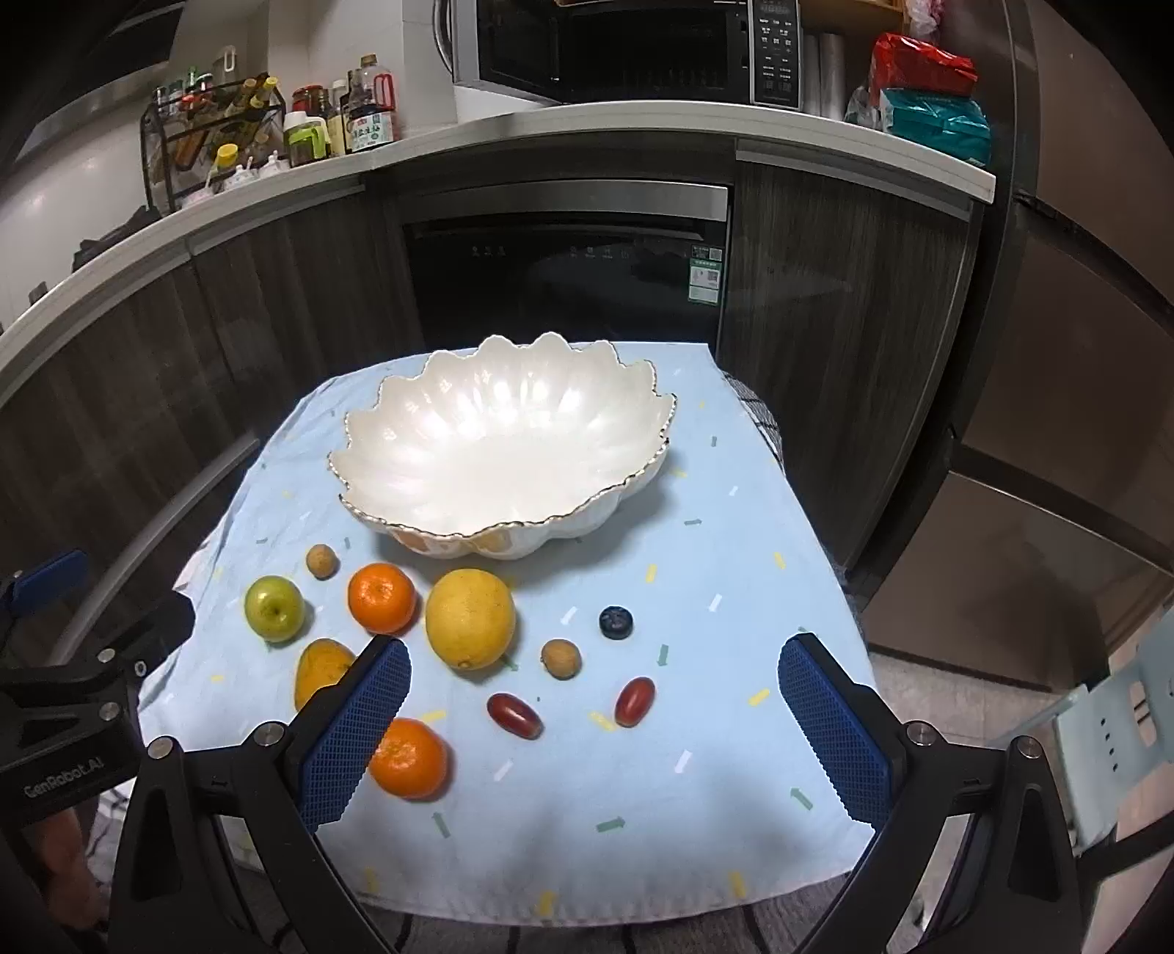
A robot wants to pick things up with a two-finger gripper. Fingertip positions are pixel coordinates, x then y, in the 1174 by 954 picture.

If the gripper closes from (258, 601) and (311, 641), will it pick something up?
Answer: Yes

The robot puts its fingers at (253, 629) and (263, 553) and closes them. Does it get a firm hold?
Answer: No

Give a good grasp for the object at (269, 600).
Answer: [[242, 633], [327, 592]]

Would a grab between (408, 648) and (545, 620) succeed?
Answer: Yes

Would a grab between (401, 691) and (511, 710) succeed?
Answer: No

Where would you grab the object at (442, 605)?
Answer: [[416, 637], [535, 616]]

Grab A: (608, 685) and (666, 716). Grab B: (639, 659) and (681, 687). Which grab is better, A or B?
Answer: A

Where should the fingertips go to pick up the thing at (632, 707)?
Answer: [[603, 682], [665, 727]]

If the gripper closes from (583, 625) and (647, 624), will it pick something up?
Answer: Yes

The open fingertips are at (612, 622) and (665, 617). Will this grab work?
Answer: No

